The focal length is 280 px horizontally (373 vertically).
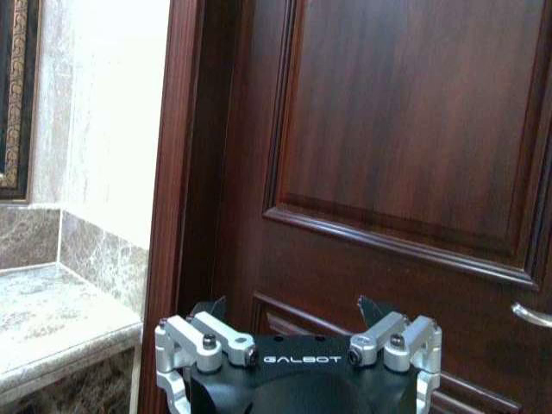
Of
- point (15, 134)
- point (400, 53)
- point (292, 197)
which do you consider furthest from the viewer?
point (15, 134)

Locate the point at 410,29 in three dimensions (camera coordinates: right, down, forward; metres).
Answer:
(0.208, -0.217, 0.456)

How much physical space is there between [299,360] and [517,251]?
40.5cm

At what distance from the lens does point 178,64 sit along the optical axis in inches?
21.14

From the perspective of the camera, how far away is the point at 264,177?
581 mm

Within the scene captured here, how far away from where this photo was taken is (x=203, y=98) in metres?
0.558

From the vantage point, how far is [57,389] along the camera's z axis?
18.69 inches

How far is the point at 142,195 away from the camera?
610mm

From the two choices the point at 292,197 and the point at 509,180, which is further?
the point at 292,197

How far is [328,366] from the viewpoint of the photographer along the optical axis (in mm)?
131

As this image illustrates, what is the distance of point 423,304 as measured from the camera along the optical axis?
442mm

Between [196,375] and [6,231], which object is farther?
[6,231]

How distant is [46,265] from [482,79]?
0.980 m

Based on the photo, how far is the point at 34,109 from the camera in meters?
0.670

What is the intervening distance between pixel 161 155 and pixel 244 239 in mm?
208

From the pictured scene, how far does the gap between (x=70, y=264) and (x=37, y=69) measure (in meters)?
0.360

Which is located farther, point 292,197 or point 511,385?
point 292,197

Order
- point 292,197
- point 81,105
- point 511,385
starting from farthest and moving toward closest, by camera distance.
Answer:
point 81,105 > point 292,197 > point 511,385

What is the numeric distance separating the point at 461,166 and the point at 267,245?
350 millimetres

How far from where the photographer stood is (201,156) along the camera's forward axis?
1.876ft

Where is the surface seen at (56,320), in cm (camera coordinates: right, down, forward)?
(-42.6, 15.8, 52.7)

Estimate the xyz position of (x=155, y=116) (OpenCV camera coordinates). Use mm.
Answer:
(-269, -150, 601)

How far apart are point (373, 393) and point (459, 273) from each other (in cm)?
37.6
